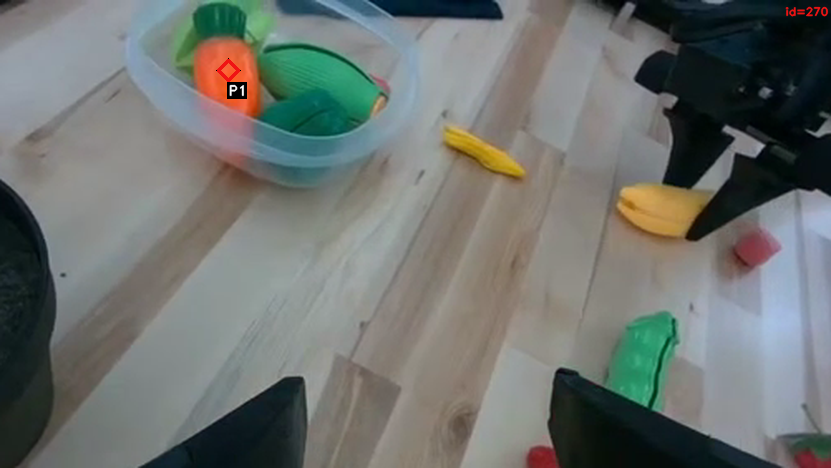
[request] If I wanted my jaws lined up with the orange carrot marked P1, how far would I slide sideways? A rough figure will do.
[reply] Left: 10 cm
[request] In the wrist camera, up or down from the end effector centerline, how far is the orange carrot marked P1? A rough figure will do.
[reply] Up: 8 cm
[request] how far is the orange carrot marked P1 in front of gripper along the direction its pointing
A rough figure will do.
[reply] Approximately 25 cm
